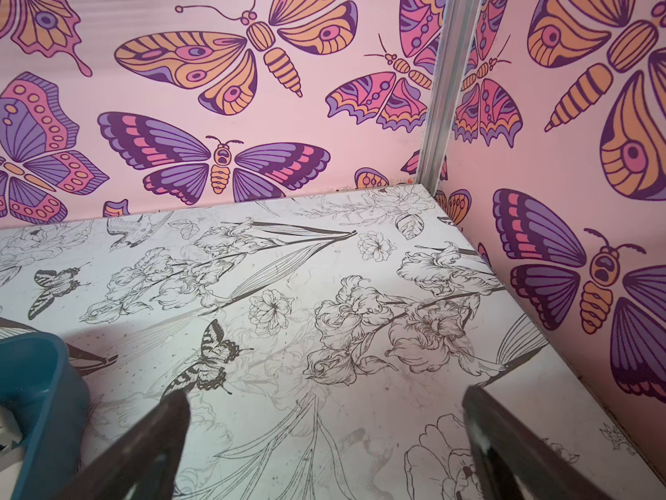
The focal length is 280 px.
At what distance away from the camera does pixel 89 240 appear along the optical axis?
0.448 meters

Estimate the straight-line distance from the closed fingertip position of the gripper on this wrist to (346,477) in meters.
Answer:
0.173

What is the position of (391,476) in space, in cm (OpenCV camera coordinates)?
(4.6, 16.6, 22.3)

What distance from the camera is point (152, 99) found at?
0.432 meters

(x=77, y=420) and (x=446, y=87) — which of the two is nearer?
(x=77, y=420)

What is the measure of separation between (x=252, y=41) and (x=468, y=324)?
471 millimetres

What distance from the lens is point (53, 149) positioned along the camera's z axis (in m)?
0.444

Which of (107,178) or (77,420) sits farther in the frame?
(107,178)

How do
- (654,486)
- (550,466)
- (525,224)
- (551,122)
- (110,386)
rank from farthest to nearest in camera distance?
1. (525,224)
2. (551,122)
3. (110,386)
4. (654,486)
5. (550,466)

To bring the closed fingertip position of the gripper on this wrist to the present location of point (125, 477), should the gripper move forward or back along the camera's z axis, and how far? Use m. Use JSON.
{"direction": "back", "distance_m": 0.029}

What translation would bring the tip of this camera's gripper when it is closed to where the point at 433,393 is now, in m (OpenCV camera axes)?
(0.096, 0.077, 0.173)

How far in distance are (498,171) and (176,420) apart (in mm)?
457

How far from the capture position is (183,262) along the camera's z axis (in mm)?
408

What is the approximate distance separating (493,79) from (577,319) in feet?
1.017

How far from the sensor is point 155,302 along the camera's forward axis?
35.5 cm

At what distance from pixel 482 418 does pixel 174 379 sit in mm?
293

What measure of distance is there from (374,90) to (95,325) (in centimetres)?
51.8

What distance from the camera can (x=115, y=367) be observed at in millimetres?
291

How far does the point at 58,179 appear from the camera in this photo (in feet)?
1.538

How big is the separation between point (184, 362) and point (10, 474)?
14.0cm

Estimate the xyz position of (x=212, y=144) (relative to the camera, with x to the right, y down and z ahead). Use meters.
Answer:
(-0.212, -0.173, 0.486)

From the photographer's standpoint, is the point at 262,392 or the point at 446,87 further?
the point at 446,87

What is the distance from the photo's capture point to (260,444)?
238 millimetres

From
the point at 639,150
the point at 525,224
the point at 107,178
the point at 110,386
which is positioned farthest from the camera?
the point at 107,178

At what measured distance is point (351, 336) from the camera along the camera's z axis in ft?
1.034

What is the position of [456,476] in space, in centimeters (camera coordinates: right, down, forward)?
(9.6, 16.5, 22.2)

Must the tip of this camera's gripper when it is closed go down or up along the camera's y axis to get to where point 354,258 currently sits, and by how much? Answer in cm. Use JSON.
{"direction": "up", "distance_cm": 3.8}
